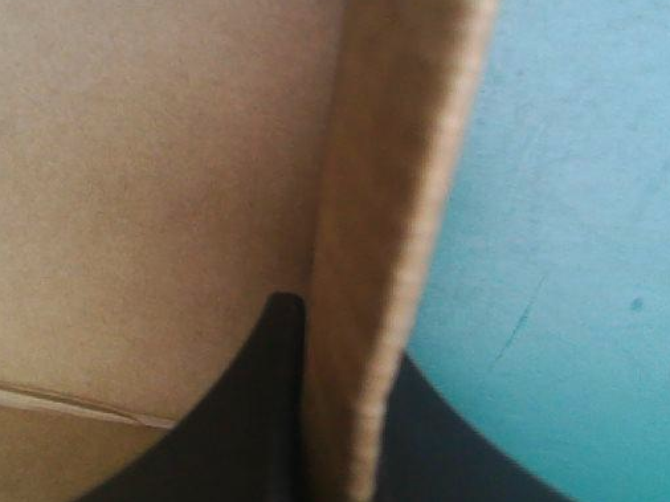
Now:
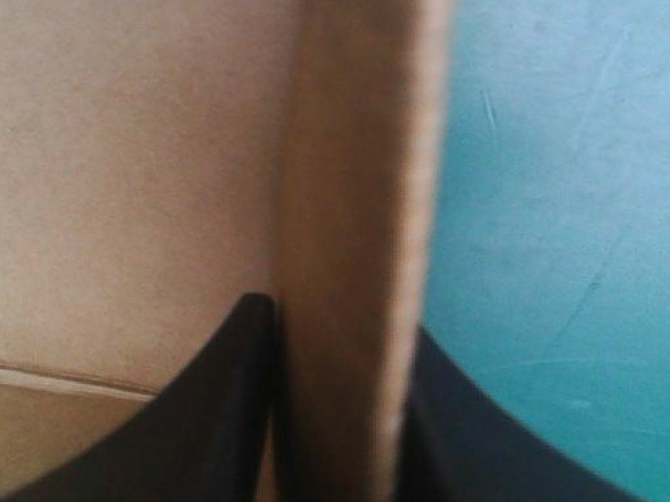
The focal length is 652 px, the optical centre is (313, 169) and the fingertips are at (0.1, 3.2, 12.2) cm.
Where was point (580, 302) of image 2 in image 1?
[512, 332]
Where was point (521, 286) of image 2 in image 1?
[467, 317]
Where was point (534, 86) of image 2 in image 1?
[477, 164]
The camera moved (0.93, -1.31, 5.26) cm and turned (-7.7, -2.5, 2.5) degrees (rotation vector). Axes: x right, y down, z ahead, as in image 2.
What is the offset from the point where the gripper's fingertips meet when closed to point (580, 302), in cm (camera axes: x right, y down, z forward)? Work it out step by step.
Match in image 1: (512, 332)
Lens distortion: small
Corrected for the turn = (512, 332) rotated by (7.7, 2.5, -2.5) degrees = (544, 234)
Disparity in y = 234 - 302 = -68 px
Pixels from centre = 234 - 169 = 65 px
Depth = (focal length × move down - pixels from centre × move ahead) / disparity = (652 × (-1.31) - 65 × 5.26) / (-68) = (-854.12 - 341.9) / (-68) = -1196.02 / (-68) = 17.6 cm
Right of the camera = (x - centre x) × depth / focal length = (580 - 313) × 17.6 / 652 = 7.2 cm
Down from the camera = (y - centre y) × depth / focal length = (302 - 169) × 17.6 / 652 = 3.6 cm
Offset = (right, down, depth) - fingertips = (7.2, 3.6, 17.6) - (0.1, 3.2, 12.2) = (7.1, 0.4, 5.4) cm
Between the fingers? no
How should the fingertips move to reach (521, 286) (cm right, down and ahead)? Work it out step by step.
Match in image 1: (467, 317)
Lens distortion: small
Corrected for the turn = (467, 317) rotated by (7.7, 2.5, -2.5) degrees = (498, 221)
Disparity in y = 221 - 286 = -65 px
Pixels from centre = 221 - 169 = 52 px
Depth = (focal length × move down - pixels from centre × move ahead) / disparity = (652 × (-1.31) - 52 × 5.26) / (-65) = (-854.12 - 273.52) / (-65) = -1127.64 / (-65) = 17.3 cm
Right of the camera = (x - centre x) × depth / focal length = (521 - 313) × 17.3 / 652 = 5.5 cm
Down from the camera = (y - centre y) × depth / focal length = (286 - 169) × 17.3 / 652 = 3.1 cm
Offset = (right, down, depth) - fingertips = (5.5, 3.1, 17.3) - (0.1, 3.2, 12.2) = (5.4, -0.1, 5.1) cm
Between the fingers? no
